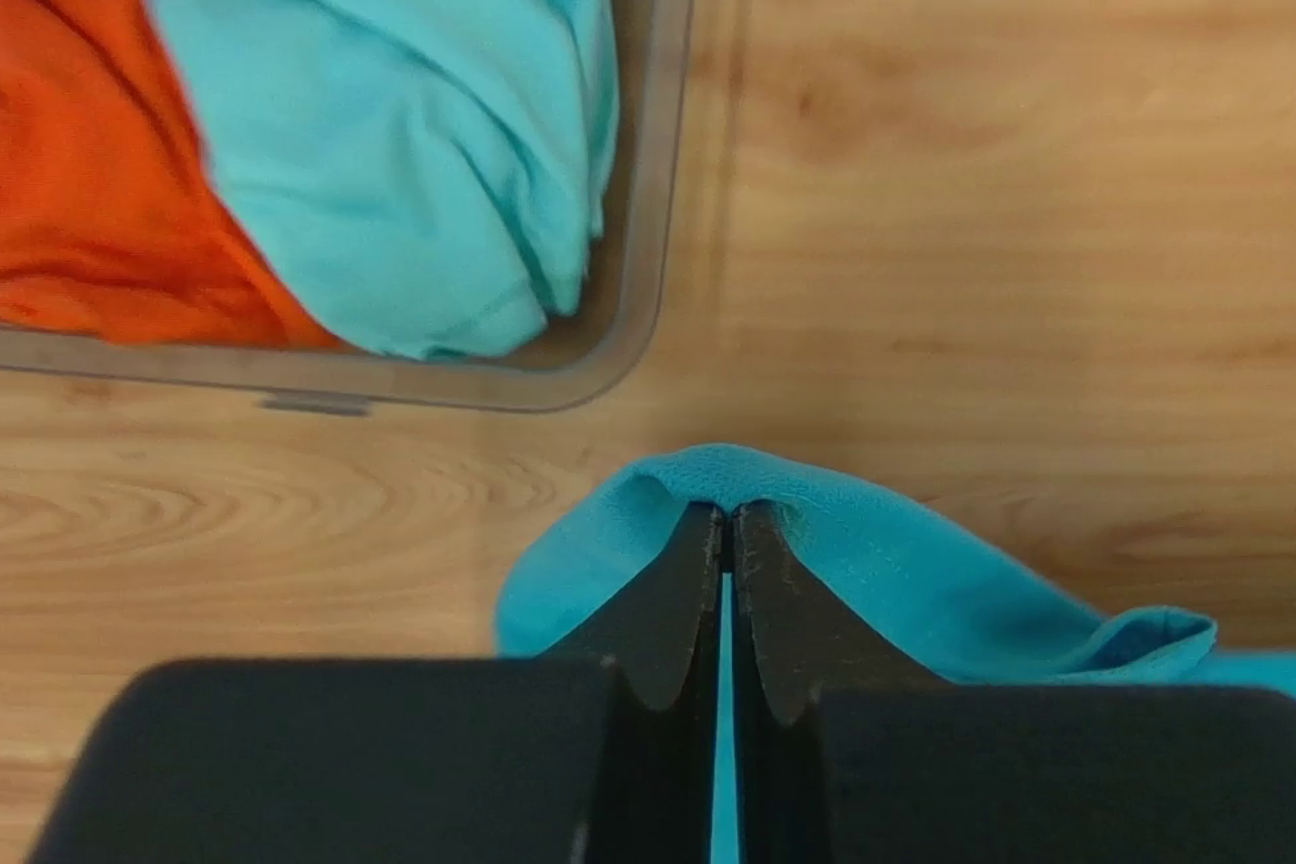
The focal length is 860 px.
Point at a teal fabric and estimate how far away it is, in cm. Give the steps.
Location: (388, 39)
Edge pixels: (203, 134), (614, 134)
Size in pixels = 614 - 203 = 411 px
Actual size ≈ 13.9 cm
Depth = focal length · actual size / size in pixels = 860 · 13.9 / 411 = 29.1 cm
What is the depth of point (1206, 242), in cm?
35.3
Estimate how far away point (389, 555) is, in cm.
35.9
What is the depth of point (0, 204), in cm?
27.1
